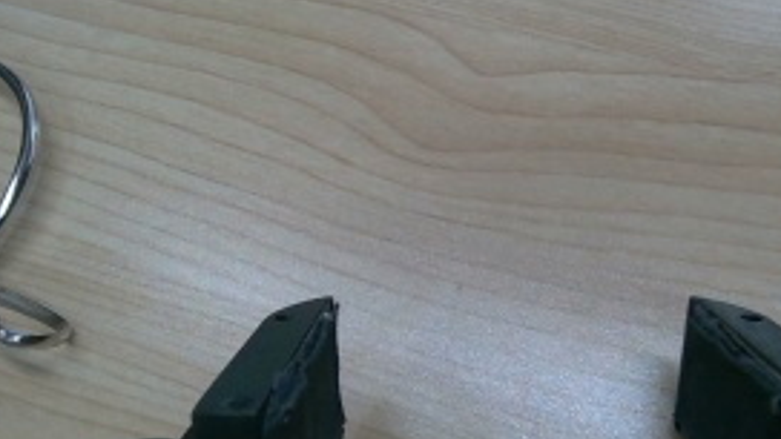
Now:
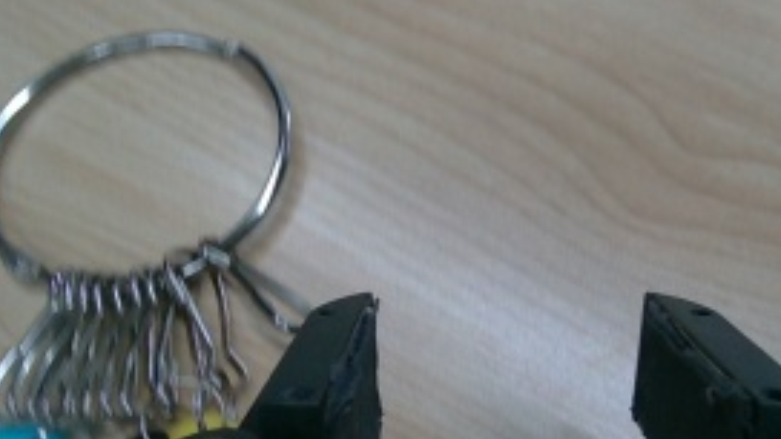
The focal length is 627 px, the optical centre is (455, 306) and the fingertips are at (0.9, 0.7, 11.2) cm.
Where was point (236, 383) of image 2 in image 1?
out of view
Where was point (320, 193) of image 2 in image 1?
[75, 192]
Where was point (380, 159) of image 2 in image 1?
[143, 145]
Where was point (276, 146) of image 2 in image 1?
[19, 150]
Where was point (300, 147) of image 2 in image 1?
[50, 148]
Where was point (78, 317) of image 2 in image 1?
out of view
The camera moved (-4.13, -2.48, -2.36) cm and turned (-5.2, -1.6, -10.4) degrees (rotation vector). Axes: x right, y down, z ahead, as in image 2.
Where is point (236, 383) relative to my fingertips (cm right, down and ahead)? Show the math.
In image 1: out of view, so can't triangulate
Depth ~ 14.9 cm
Right of the camera = (x - centre x) * depth / focal length = (236 - 455) * 14.9 / 627 = -5.2 cm
Down from the camera = (y - centre y) * depth / focal length = (383 - 306) * 14.9 / 627 = 1.8 cm
From the fingertips = (right, down, depth) - fingertips = (-5.2, 1.8, 14.9) - (0.9, 0.7, 11.2) = (-6.1, 1.1, 3.7) cm
Would the fingertips close on that exact spot? no
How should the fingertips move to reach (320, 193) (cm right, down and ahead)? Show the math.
In image 1: (75, 192)
Lens distortion: small
Without the rotation = (75, 192) rotated by (5.2, 1.6, 10.4) degrees = (121, 68)
Parallax in x = 121 - 320 = -199 px
Pixels from centre = 121 - 455 = -334 px
Depth = (focal length * move right - pixels from centre * move ahead) / parallax = (627 * (-4.13) - (-334) * (-2.36)) / (-199) = (-2589.51 - 788.24) / (-199) = -3377.75 / (-199) = 17.0 cm
Right of the camera = (x - centre x) * depth / focal length = (320 - 455) * 17.0 / 627 = -3.7 cm
Down from the camera = (y - centre y) * depth / focal length = (193 - 306) * 17.0 / 627 = -3.1 cm
From the fingertips = (right, down, depth) - fingertips = (-3.7, -3.1, 17.0) - (0.9, 0.7, 11.2) = (-4.6, -3.8, 5.8) cm
Would the fingertips close on that exact spot? no
